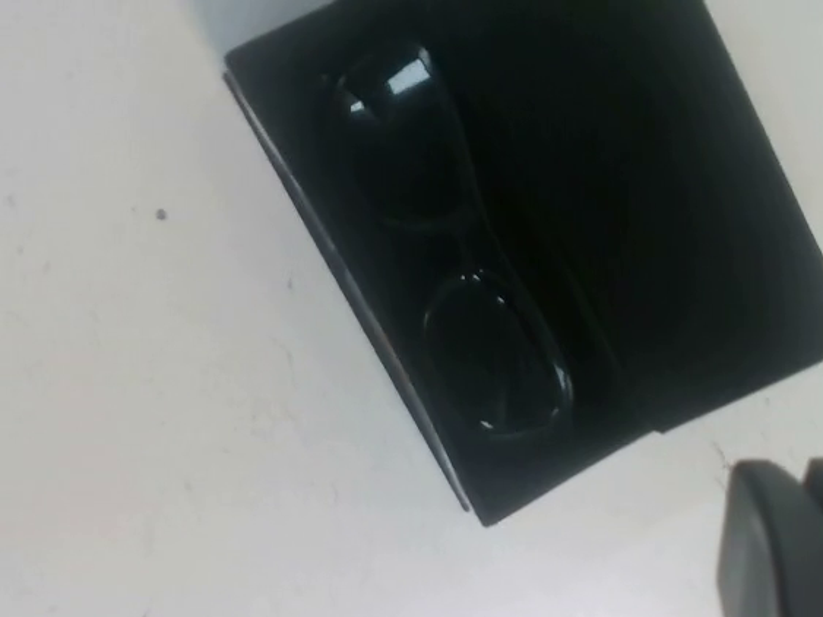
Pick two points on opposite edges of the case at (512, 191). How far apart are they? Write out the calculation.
Real size ≈ 13.9 cm
Edge pixels: (335, 279), (739, 79)
Size in the image = √((739 − 335)² + (279 − 79)²) = 451 px
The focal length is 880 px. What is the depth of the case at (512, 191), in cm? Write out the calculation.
Distance = focal length × real size ÷ size in the image = 880 × 13.9 ÷ 451 = 27.1 cm
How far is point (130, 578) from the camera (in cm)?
29.6
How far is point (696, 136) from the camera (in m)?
0.267
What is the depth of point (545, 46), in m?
0.269
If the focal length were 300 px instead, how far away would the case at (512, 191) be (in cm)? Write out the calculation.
Distance = focal length × real size ÷ size in the image = 300 × 13.9 ÷ 451 = 9.2 cm
